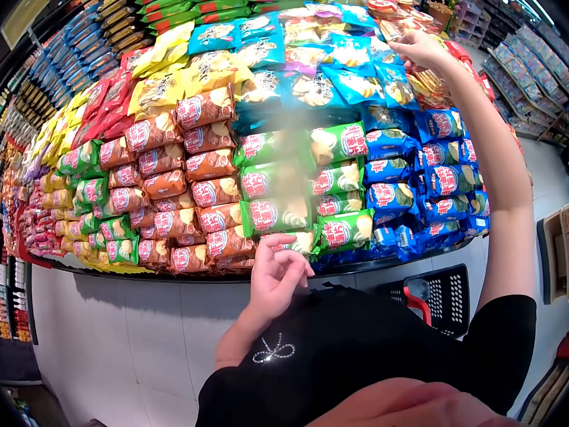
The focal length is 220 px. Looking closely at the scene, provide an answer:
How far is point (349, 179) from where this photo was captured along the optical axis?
12.71 inches

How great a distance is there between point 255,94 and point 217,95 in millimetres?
74

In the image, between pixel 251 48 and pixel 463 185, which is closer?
pixel 463 185

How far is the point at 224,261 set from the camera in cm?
39.2

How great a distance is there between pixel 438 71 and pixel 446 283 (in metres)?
1.189

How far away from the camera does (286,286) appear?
0.788 feet

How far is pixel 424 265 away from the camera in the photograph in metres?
1.333

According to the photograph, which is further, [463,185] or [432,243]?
[432,243]

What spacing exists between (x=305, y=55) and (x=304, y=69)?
0.028m

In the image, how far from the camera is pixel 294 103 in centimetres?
29.5

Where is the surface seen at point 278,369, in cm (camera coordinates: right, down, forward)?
(-1.2, 30.7, 35.3)

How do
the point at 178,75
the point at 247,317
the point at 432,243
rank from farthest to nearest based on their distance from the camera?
the point at 432,243 → the point at 178,75 → the point at 247,317

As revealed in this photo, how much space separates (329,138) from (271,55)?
18.5 centimetres

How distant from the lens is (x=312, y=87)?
11.64 inches

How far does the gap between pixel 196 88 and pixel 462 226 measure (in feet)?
1.814

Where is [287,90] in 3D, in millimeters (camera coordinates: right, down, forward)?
(5, -184, 292)

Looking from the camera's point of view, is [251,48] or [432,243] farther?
[432,243]

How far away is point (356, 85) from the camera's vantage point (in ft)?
0.940

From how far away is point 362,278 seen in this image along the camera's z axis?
4.357 feet

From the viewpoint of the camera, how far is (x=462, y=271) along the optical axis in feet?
2.598

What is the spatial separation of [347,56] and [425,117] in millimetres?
172

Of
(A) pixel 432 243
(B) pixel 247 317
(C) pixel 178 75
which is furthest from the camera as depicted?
(A) pixel 432 243

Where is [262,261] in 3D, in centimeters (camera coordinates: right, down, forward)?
(-2.5, 5.6, 25.2)
